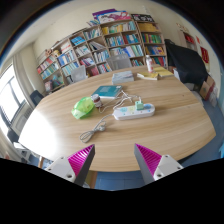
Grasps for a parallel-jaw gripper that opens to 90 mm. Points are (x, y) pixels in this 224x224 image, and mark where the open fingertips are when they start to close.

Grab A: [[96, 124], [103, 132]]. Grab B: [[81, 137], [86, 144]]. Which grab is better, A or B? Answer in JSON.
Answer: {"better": "A", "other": "finger_hits_object"}

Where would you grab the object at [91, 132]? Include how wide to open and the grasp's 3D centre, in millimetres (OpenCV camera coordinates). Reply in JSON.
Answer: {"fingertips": [[92, 128], [97, 134]], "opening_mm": 56, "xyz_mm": [-95, 108, 473]}

